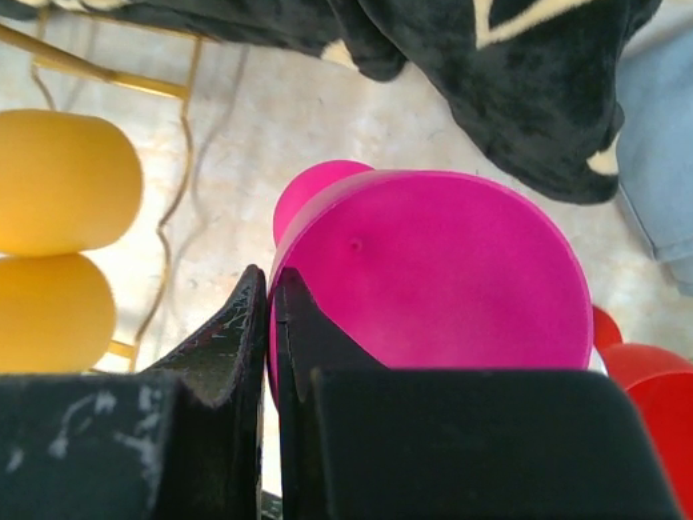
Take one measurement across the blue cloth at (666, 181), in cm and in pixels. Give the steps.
Physical size ≈ 16.6 cm
Endpoints: (666, 43), (666, 263)
Size in pixels = 263 - 43 = 220 px
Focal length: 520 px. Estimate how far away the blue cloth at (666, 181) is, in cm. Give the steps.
Depth = focal length * physical size / size in pixels = 520 * 16.6 / 220 = 39.2 cm
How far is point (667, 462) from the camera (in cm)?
27.4
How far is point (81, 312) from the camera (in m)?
0.290
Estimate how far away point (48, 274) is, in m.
0.280
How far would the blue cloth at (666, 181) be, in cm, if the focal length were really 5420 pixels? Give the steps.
Depth = focal length * physical size / size in pixels = 5420 * 16.6 / 220 = 409.0 cm
